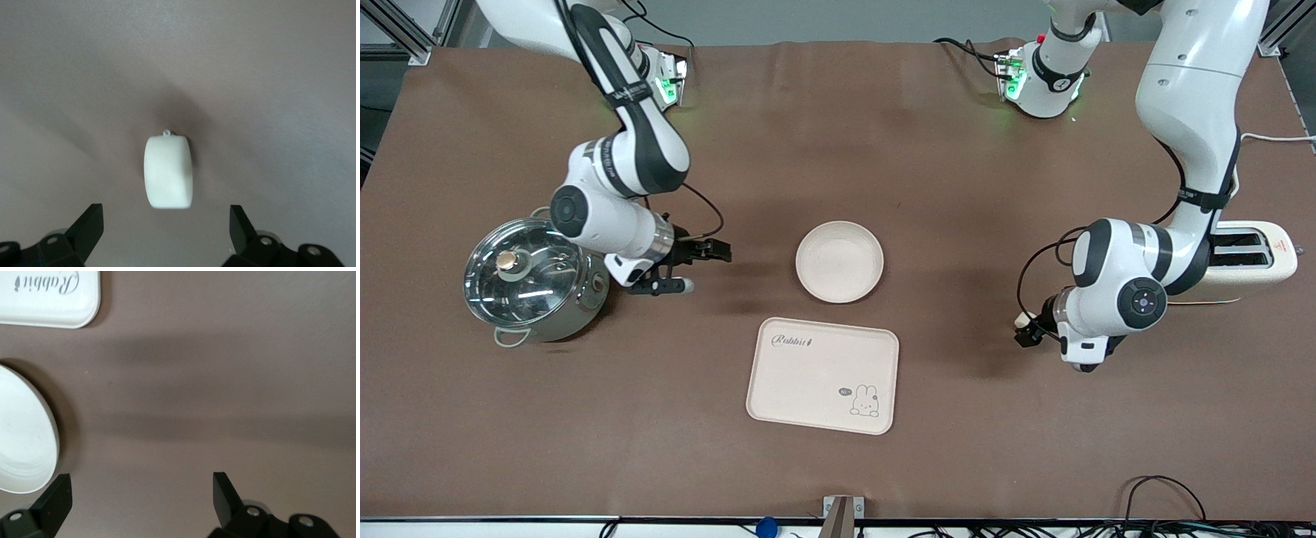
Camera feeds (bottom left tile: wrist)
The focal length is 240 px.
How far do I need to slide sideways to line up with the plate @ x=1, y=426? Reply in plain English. For the plate @ x=1, y=426: 8.6 inches to the left.
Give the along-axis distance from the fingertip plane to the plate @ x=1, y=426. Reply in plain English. 7.5 inches along the approach axis.
